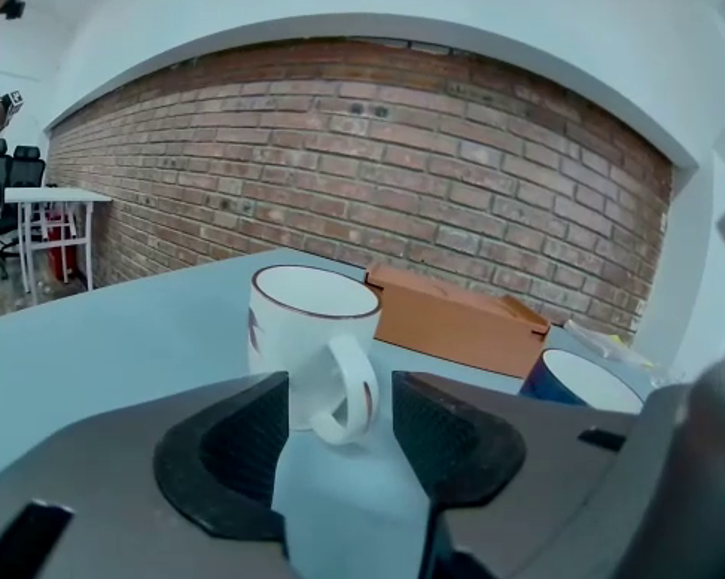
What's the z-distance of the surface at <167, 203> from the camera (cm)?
67.9 cm.
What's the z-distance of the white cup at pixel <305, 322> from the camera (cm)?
10.7 cm.
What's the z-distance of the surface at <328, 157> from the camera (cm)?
55.3 cm.
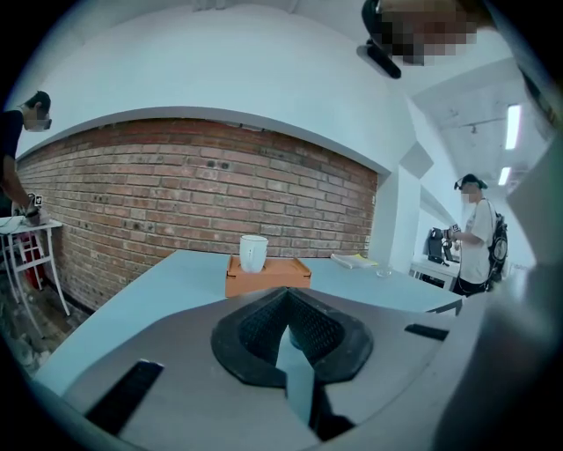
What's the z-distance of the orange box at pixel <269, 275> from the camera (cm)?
33.9 cm.
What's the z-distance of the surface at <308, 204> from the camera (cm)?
73.8 cm.
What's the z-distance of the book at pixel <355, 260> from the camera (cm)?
75.3 cm.
